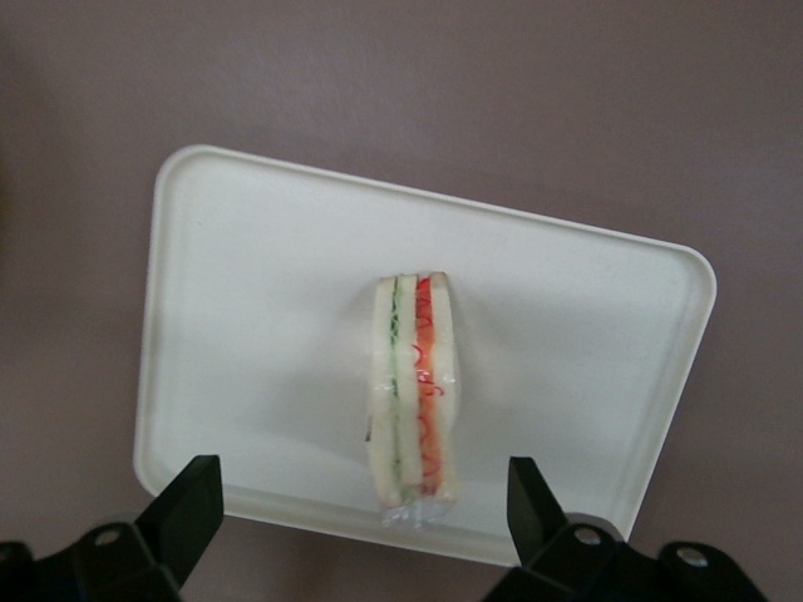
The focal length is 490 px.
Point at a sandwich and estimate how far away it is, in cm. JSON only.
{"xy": [414, 395], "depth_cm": 27.4}
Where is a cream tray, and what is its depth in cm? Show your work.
Position in the image: (251, 315)
Opposite edges: (145, 315), (669, 424)
Size in the image = √((669 − 145)² + (424 − 315)²) = 535 px
Real size ≈ 38.6 cm
Distance from the camera = focal length × real size / size in the image = 490 × 38.6 / 535 = 35.4 cm
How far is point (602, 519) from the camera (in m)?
0.371
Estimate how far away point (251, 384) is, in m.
0.355
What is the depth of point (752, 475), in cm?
36.4
